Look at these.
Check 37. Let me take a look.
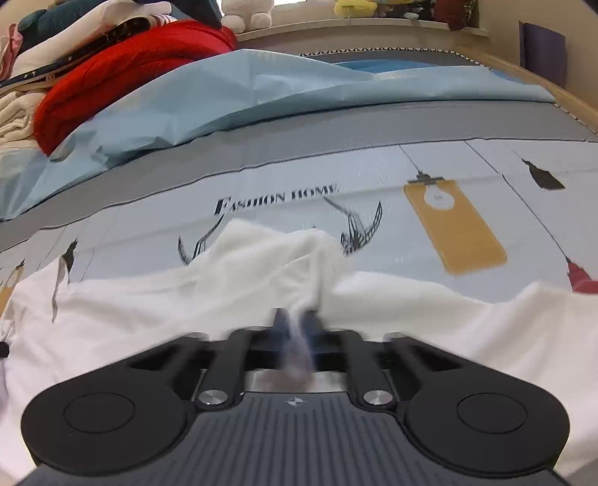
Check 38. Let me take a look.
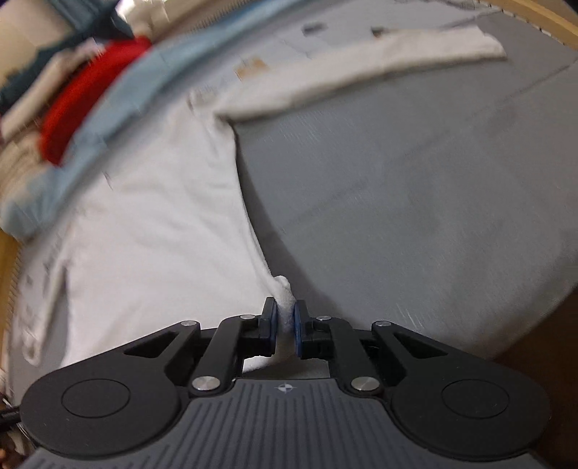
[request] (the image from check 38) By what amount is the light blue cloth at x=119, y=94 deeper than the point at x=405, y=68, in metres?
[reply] 0.402 metres.
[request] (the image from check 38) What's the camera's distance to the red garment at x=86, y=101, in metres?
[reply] 0.669 metres.
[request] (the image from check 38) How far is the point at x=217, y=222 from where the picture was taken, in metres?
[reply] 0.285 metres.
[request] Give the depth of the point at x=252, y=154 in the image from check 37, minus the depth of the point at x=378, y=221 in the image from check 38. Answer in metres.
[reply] 0.154 metres.
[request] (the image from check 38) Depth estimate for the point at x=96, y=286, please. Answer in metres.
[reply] 0.358 metres.
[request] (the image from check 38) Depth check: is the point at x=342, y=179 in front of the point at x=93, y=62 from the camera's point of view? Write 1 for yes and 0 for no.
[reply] 1
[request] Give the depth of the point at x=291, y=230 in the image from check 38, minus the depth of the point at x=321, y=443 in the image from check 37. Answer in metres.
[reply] 0.196 metres.
